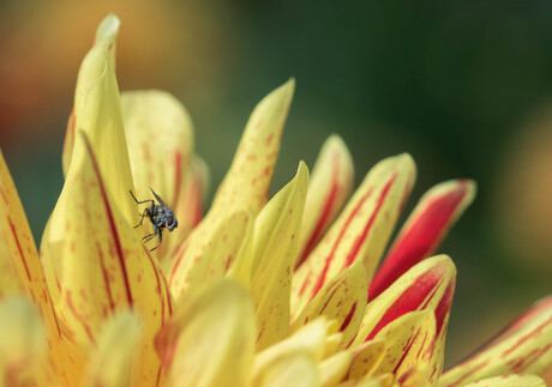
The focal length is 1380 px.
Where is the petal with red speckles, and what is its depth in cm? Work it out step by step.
Location: (240, 177)
Endpoints: (173, 295), (293, 82)
Apparent size = √((293 - 173)² + (295 - 82)²) = 244 px
Actual size ≈ 3.2 cm
Distance from the camera = focal length × actual size / apparent size = 1380 × 3.2 / 244 = 18.1 cm
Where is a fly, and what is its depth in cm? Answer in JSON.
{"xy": [156, 217], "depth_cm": 17.3}
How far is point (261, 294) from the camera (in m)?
0.156
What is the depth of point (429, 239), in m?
0.191
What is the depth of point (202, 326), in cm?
13.7
